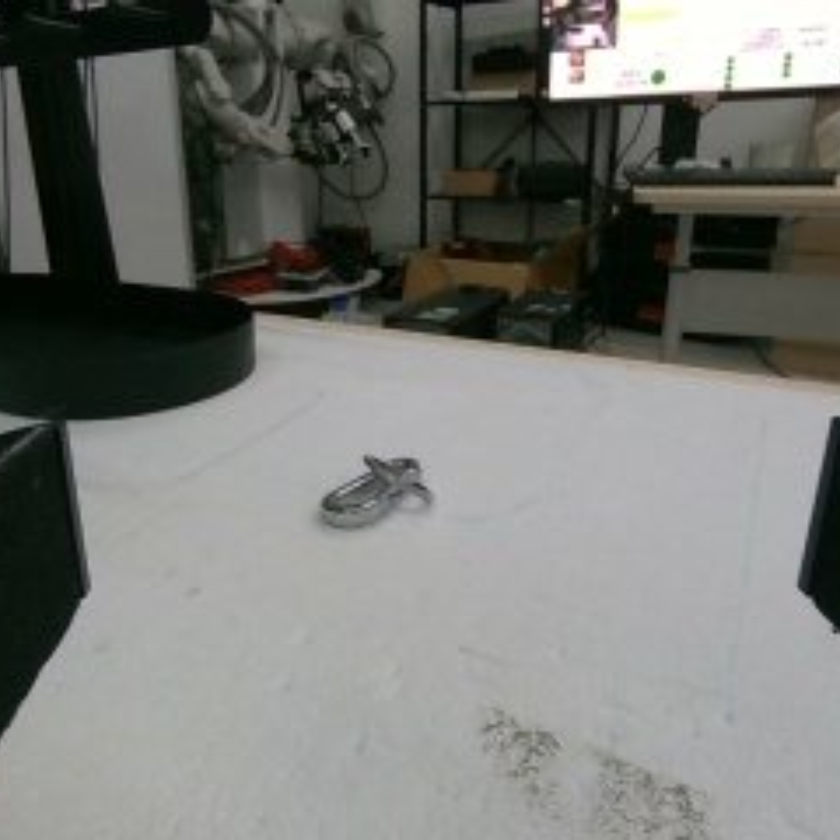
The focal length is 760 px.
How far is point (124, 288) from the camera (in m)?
0.519
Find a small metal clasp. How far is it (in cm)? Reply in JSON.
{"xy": [376, 491], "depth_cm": 28.0}
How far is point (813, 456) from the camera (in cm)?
30.7
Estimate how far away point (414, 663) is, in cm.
19.9
